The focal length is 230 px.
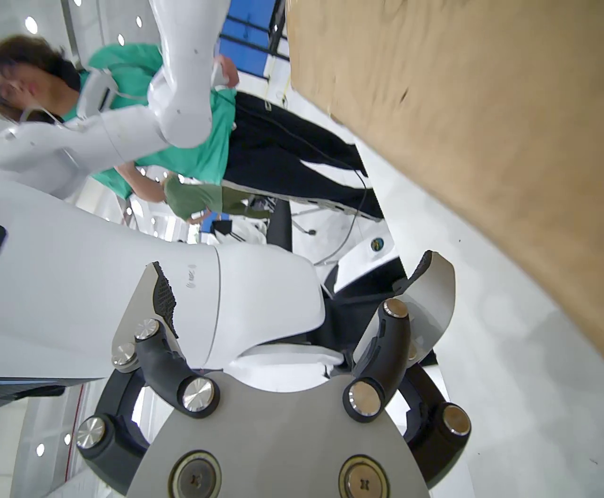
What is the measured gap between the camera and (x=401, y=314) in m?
0.079

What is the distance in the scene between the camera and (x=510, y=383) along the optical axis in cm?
14.6

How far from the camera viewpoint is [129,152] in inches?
17.19

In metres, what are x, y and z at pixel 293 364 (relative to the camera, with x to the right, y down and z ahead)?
(0.010, 0.219, 0.408)

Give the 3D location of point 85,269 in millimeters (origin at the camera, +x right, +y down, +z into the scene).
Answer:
(-250, 32, 277)

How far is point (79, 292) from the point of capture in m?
0.264

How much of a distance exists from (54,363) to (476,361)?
42.1 cm

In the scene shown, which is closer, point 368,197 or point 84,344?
point 84,344

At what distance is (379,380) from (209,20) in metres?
0.447

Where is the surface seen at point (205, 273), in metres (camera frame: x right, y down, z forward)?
(-0.126, 0.046, 0.347)

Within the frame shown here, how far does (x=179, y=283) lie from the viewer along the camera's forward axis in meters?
0.327

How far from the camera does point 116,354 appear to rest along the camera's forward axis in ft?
0.258

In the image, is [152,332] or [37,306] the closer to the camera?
[152,332]

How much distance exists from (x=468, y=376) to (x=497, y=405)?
2.7 centimetres

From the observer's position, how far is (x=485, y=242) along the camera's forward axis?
173mm

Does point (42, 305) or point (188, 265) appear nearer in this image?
point (42, 305)

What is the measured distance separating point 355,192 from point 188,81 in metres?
0.659

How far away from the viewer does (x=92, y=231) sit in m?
0.306

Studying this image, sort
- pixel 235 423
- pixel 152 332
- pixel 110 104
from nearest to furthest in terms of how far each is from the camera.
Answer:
1. pixel 235 423
2. pixel 152 332
3. pixel 110 104

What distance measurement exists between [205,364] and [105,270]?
196 millimetres

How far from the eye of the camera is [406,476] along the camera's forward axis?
0.045 m

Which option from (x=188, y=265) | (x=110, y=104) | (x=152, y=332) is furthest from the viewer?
(x=110, y=104)

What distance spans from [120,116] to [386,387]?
554mm
